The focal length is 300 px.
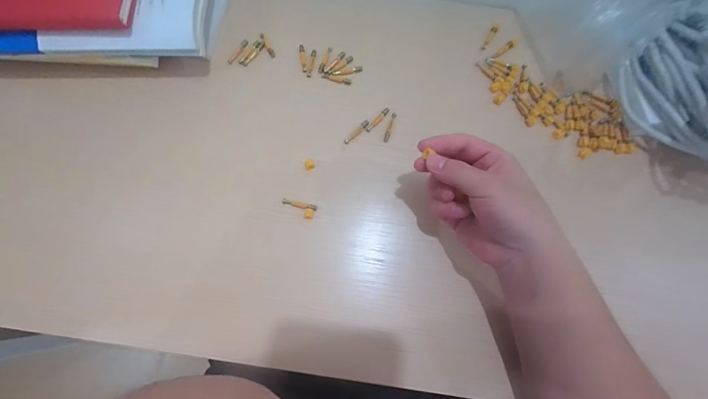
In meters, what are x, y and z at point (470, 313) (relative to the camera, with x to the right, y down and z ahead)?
(0.122, 0.119, 0.320)

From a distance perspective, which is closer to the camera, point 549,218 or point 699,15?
point 549,218

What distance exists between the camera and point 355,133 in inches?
14.71

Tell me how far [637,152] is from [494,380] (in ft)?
1.059

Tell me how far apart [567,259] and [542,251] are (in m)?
0.019

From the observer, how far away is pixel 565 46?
412 millimetres

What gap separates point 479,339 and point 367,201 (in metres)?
0.187

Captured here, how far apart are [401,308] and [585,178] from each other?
0.900 feet

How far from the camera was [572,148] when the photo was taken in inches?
14.81

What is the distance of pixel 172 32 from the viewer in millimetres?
346

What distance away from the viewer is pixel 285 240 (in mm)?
348

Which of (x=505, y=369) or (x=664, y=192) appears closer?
(x=505, y=369)

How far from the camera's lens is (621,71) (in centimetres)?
38.4

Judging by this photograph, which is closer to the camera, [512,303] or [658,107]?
[512,303]

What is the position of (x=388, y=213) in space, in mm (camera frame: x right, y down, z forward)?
(40, 17, 354)

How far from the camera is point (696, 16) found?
336 millimetres

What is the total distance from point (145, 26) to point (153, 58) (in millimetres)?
39

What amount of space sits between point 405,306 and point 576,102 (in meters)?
0.337

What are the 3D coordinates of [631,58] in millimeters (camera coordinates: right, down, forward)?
(343, -174, 377)

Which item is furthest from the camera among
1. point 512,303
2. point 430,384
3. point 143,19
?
point 143,19

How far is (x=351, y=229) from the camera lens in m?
0.354

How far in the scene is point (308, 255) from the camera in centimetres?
34.6

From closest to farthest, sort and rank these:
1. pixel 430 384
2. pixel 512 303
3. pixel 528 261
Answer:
pixel 528 261 → pixel 512 303 → pixel 430 384
